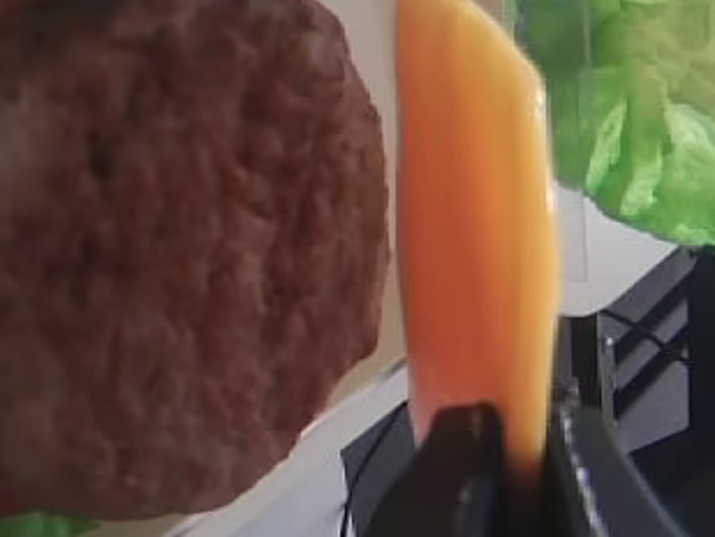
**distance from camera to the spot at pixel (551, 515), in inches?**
3.9 in

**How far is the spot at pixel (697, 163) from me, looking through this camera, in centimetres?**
29.7 cm

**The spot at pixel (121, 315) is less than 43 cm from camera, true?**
yep

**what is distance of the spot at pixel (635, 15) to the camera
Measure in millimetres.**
282 mm

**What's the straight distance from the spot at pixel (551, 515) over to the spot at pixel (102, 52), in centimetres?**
9.3 cm

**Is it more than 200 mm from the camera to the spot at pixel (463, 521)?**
nope

